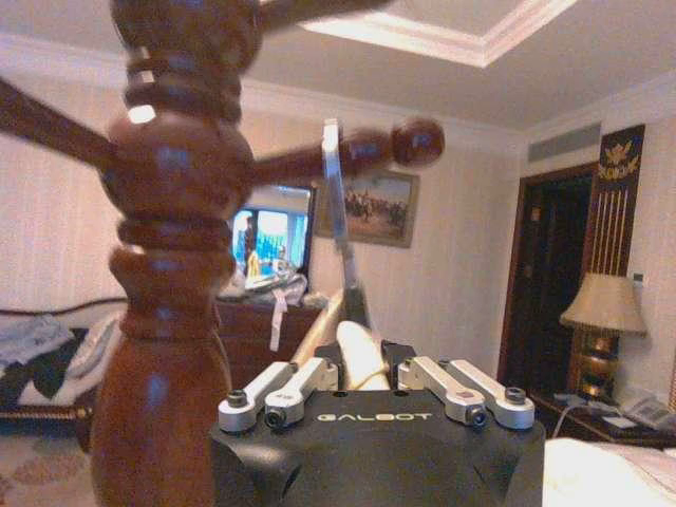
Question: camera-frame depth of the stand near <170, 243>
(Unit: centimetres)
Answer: Approximately 23.6 centimetres.

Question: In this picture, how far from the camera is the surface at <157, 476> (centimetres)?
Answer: That's 22.8 centimetres.

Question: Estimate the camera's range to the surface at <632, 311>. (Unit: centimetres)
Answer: Its depth is about 229.8 centimetres.

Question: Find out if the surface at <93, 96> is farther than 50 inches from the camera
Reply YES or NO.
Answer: YES

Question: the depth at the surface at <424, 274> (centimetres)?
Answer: The surface at <424, 274> sits about 360.5 centimetres away.

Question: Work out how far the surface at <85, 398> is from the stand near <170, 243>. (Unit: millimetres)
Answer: Roughly 2639 millimetres in a straight line.

